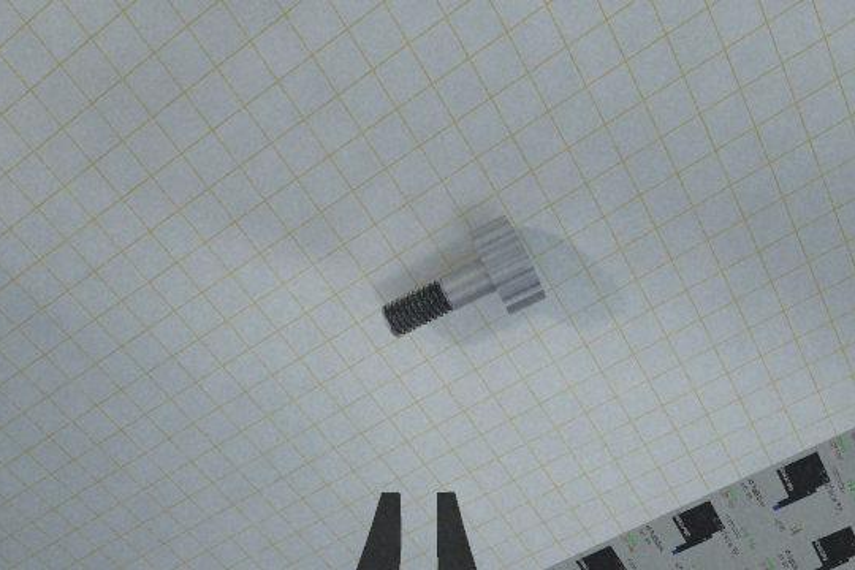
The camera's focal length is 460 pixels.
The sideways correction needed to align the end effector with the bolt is 2.5 cm to the right.
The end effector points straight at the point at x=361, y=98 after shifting 3.1 cm to the left and 11.4 cm up.
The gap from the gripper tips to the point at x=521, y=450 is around 19.8 cm.
